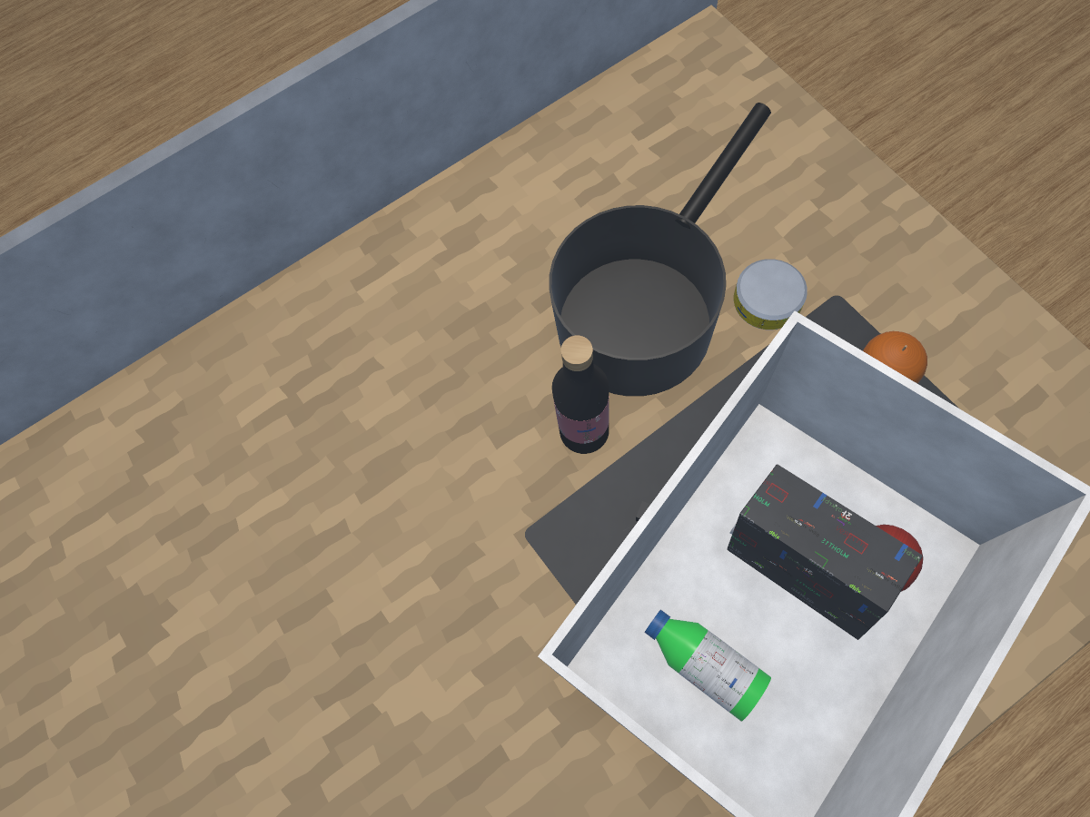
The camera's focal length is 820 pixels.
Query: Let me know the depth of the pot at (x=647, y=283).
1: 75.0 in
2: 41.3 in
Result: 2
Query: At what distance from the camera does the can at (x=769, y=293) appear?
1: 22.5 in
2: 68.4 in
3: 119.2 in
4: 39.2 in
Result: 4
Query: Can you tell me which is farther away, point (x=5, y=583) or the bottle at (x=709, y=664)?
1: the bottle at (x=709, y=664)
2: point (x=5, y=583)
Result: 2
Query: From the camera's point of view, which is nearer: point (x=935, y=502) or point (x=131, y=78)?
1: point (x=131, y=78)
2: point (x=935, y=502)
Result: 2
Query: What's the z-distance of point (x=930, y=549) from the camera?
1: 15.6 in
2: 23.5 in
3: 35.6 in
4: 53.8 in
Result: 3
Query: How far into the scene is point (x=738, y=505), counting from the camera?
1: 8.7 in
2: 36.9 in
3: 18.0 in
Result: 2
Query: Tell me the distance from the camera to point (x=666, y=273).
1: 41.4 in
2: 90.2 in
3: 196.4 in
4: 427.5 in
Result: 1
